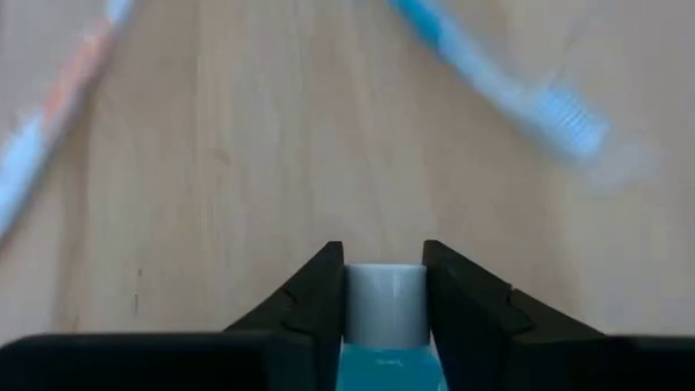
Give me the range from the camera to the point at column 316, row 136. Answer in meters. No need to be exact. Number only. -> 0.16
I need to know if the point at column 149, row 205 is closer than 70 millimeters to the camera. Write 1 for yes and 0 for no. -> 0
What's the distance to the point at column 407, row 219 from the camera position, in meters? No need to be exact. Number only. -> 0.15
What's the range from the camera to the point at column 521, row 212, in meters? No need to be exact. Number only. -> 0.15
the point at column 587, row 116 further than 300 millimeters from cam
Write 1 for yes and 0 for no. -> 0
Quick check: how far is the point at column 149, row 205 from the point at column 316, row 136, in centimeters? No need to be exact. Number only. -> 7
